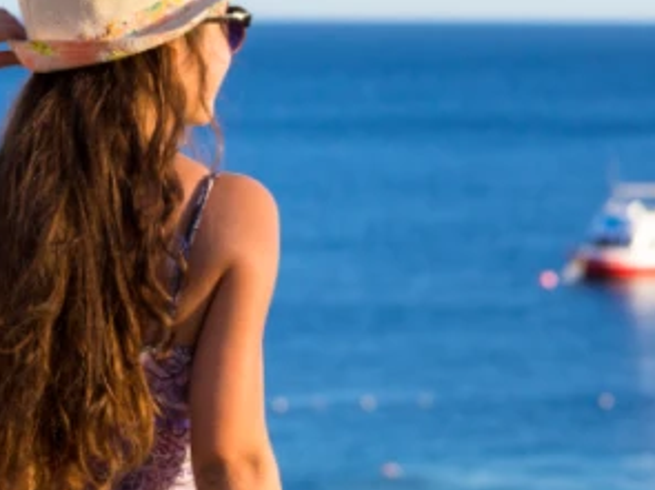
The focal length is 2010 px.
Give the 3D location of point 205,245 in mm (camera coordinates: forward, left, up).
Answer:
(2907, 175, 0)

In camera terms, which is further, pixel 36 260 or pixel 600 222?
pixel 600 222

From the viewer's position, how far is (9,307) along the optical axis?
9.41 feet

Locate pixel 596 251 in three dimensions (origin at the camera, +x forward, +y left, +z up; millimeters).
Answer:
(42197, -5660, -136)

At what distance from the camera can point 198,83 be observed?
2933 mm

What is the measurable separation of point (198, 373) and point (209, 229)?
0.21 metres

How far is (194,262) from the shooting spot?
9.53ft

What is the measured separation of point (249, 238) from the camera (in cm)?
292

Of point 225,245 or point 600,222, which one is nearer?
point 225,245

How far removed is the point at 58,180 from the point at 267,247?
324 mm

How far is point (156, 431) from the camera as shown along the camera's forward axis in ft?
9.90

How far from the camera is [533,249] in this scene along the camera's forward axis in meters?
49.2

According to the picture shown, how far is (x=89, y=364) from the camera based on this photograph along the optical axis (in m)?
2.84

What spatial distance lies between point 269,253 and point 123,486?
16.9 inches

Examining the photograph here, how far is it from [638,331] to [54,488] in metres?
34.1

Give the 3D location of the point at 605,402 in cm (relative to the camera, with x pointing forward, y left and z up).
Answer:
(2985, -415, -235)

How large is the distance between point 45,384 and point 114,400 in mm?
99

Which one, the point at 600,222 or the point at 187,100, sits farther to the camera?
the point at 600,222

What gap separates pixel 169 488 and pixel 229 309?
0.35 meters

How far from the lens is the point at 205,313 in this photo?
9.63 ft

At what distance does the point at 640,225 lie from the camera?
4290cm
